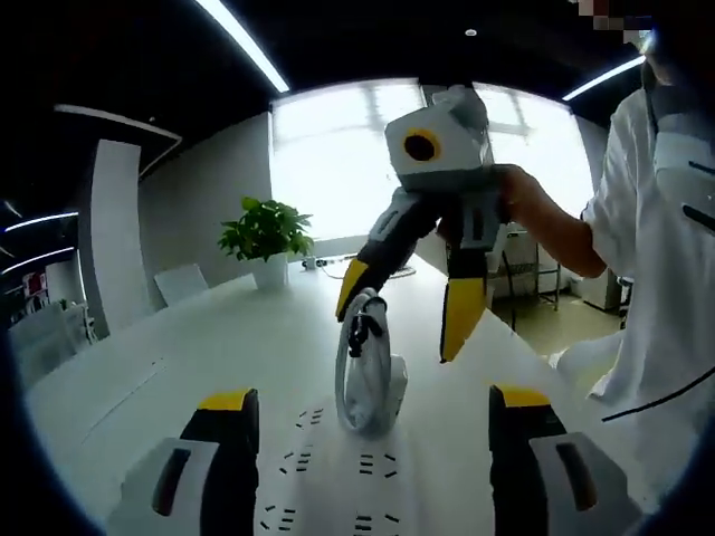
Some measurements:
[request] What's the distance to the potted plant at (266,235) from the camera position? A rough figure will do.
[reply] roughly 0.8 meters
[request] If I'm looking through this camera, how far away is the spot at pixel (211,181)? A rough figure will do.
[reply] roughly 2.1 meters
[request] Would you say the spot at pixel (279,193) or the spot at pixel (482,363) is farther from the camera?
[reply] the spot at pixel (279,193)
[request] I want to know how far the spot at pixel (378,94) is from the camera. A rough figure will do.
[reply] roughly 2.0 meters
